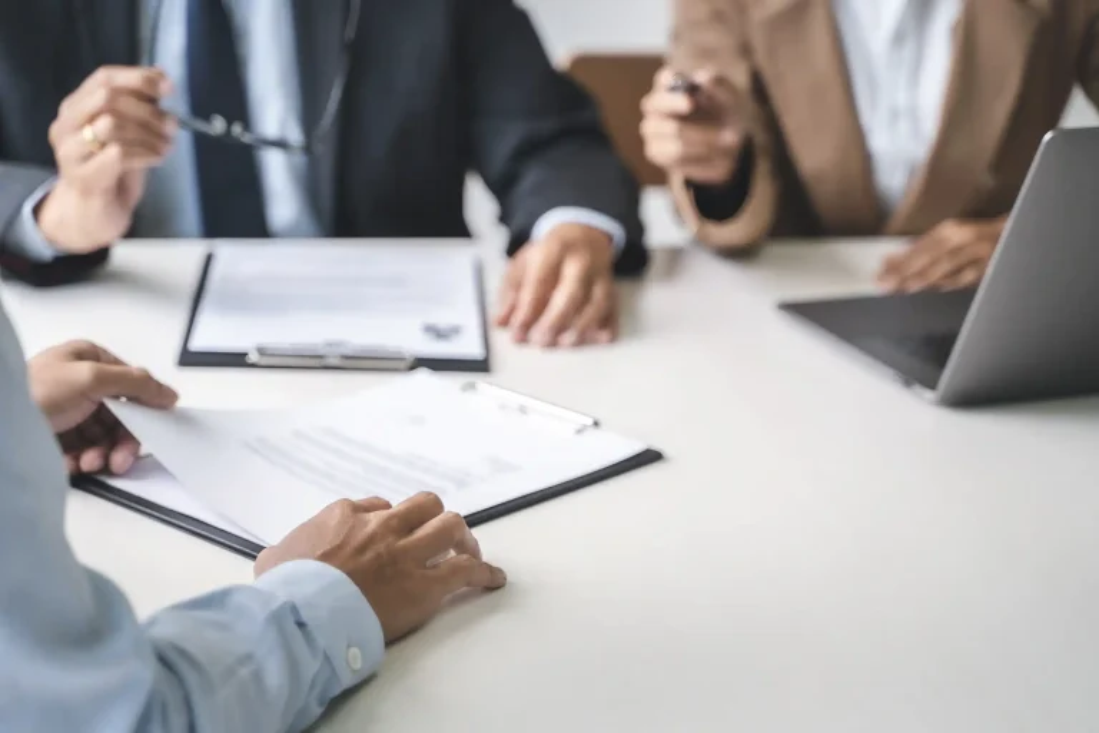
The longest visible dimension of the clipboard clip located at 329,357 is 0.120 m.
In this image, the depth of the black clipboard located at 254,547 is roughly 1.015 m.
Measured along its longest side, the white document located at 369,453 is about 0.313 m.
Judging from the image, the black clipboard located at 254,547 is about 0.349 m long.
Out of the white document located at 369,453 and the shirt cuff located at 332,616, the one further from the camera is the white document.
